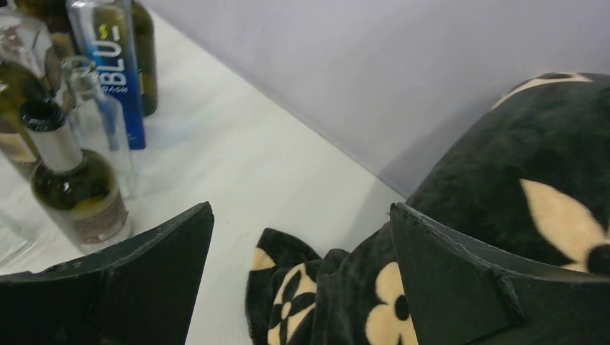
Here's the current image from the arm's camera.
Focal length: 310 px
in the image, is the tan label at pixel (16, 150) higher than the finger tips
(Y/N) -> Y
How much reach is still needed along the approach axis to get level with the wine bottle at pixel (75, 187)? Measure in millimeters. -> 99 mm
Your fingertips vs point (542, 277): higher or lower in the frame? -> Higher
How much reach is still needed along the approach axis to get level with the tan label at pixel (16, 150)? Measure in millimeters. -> 184 mm
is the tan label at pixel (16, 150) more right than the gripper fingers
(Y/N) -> N
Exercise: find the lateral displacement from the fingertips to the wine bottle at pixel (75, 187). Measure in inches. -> Left 8.7 in
